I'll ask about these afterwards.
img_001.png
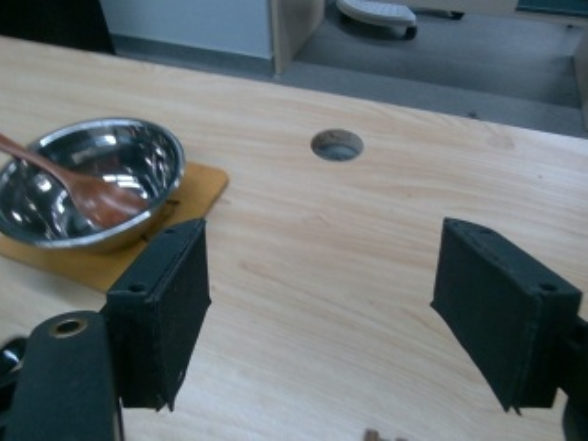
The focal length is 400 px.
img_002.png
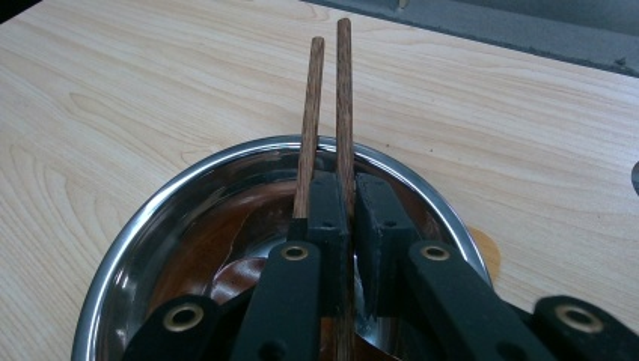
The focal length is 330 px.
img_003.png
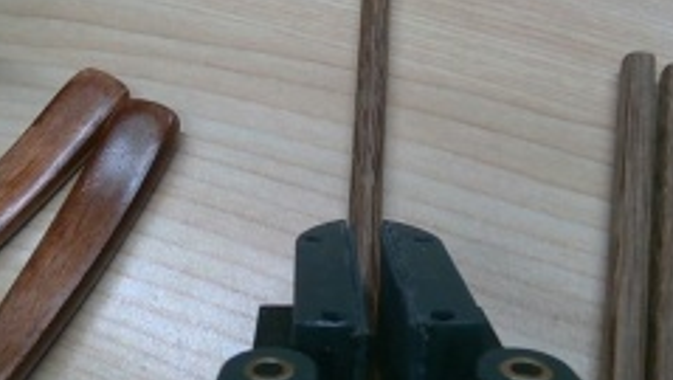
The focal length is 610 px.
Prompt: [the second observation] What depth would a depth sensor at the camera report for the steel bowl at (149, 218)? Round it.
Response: 0.13 m

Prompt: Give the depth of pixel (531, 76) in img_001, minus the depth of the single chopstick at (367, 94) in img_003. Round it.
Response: 1.45 m

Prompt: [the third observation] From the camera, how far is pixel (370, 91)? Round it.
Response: 0.14 m

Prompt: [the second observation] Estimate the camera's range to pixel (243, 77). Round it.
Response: 0.25 m

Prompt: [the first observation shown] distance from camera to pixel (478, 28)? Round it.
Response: 1.87 m

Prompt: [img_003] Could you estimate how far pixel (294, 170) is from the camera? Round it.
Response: 0.14 m

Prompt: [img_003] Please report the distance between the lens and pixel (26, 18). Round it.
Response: 0.17 m

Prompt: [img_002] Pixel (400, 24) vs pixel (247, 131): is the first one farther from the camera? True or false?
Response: True

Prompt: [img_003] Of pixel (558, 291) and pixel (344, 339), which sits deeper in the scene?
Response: Pixel (558, 291)

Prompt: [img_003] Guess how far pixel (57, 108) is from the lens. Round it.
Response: 0.14 m

